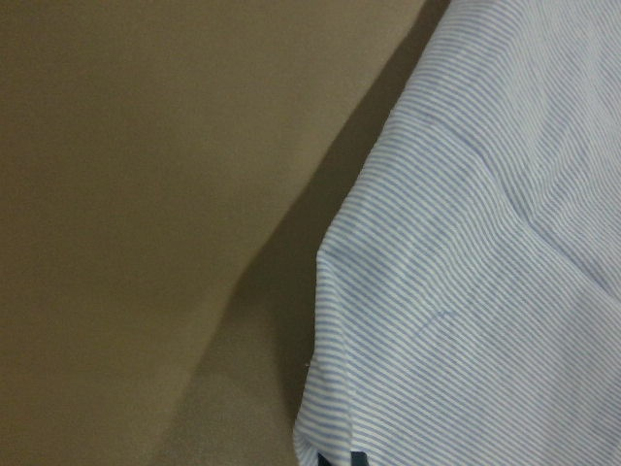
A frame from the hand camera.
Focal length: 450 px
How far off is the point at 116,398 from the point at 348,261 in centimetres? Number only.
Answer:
9.6
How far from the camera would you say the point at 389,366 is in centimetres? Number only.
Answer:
18.1
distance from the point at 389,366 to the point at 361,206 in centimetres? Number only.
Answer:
6.5
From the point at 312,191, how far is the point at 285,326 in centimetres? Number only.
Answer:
5.4
